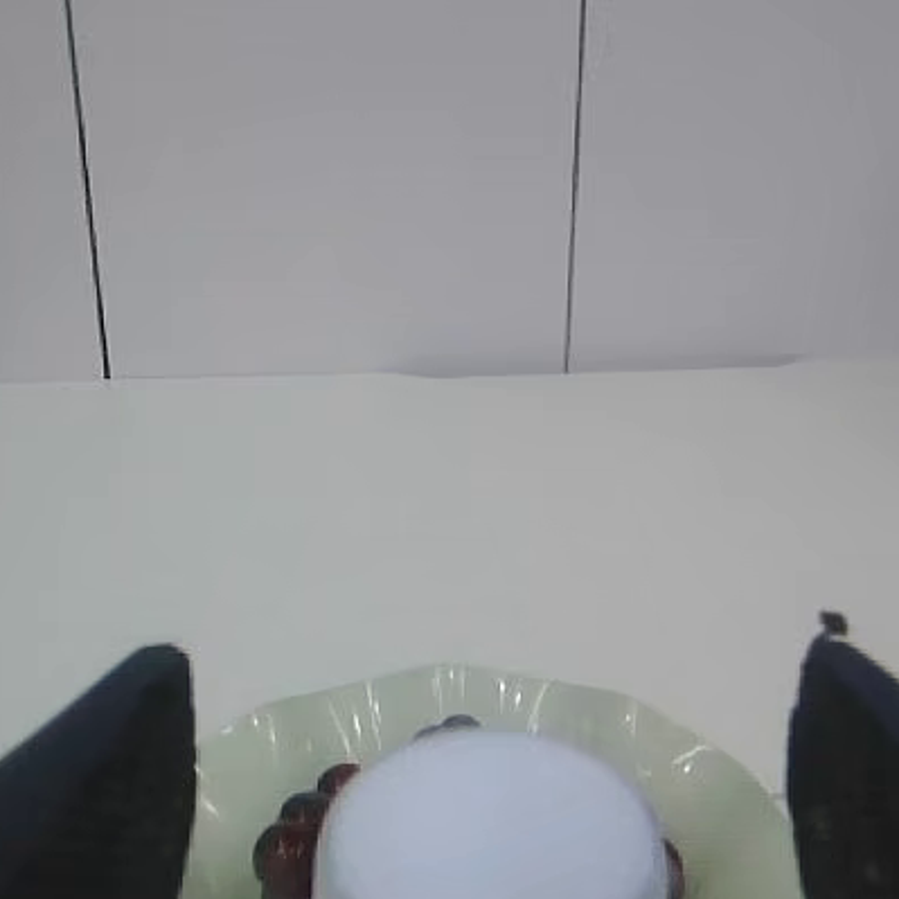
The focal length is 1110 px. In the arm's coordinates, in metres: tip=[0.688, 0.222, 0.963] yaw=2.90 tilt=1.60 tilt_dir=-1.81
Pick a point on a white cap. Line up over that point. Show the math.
White cap: at (490, 864)
Spot straight below the gripper: (488, 808)
Error right in the image ≈ 0.001 m
Error up in the image ≈ -0.008 m
Image right, in the arm's axes = (cos(yaw), sin(yaw)) = (cos(2.90), sin(2.90)) = (-0.971, 0.239)
Image up, in the arm's axes = (-sin(yaw), cos(yaw)) = (-0.239, -0.971)
Move = error right × image right + error up × image up = 0.001 × (-0.971, 0.239) + (-0.008) × (-0.239, -0.971) = (0.001, 0.008) m
Goal = tip + move = (0.688, 0.222) + (0.001, 0.008) = (0.689, 0.230) m
Distance to move = √(0.001² + 0.008²) = 0.008 m
Lined up already (within 0.02 m)? 0.008 < 0.02, so yes
